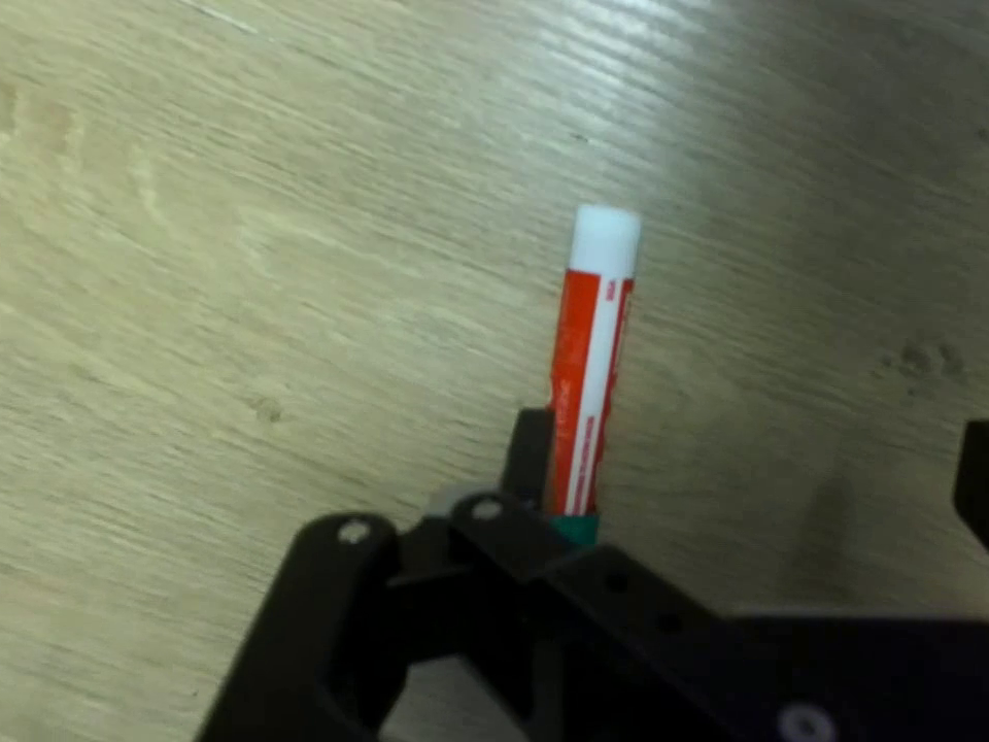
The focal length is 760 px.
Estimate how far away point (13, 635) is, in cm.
22.3
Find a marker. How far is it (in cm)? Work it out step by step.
Pixel: (606, 233)
Edges: (553, 368), (615, 378)
Span in the image = √((615 − 553)² + (378 − 368)²) = 63 px
Real span ≈ 1.7 cm
Distance = focal length × real span / span in the image = 760 × 1.7 / 63 = 20.5 cm
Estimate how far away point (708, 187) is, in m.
0.204
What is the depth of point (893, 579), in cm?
22.0
